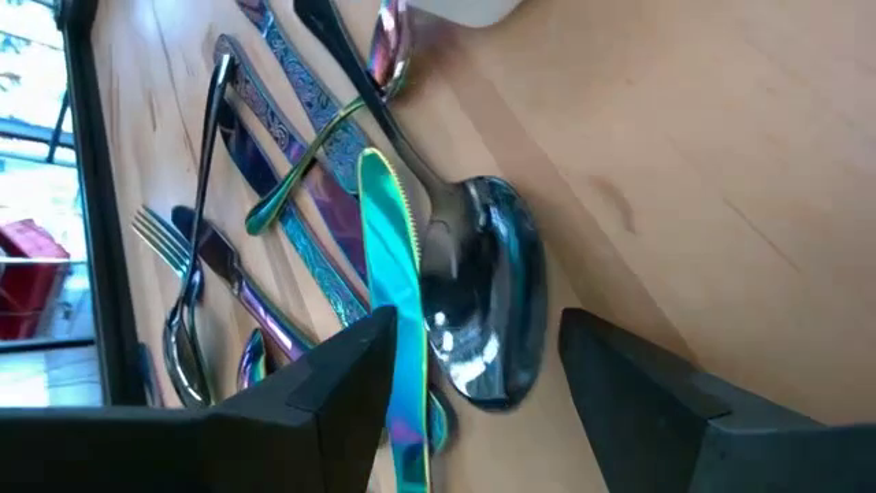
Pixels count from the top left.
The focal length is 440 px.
What's the left-right, up-down, front-back correction to get the jaws on the teal-bladed knife at (390, 274)? Answer: Left by 0.026 m / up by 0.003 m / forward by 0.026 m
Estimate the straight-line distance from the gripper tips to the large dark spoon at (478, 308). Answer: About 0.013 m
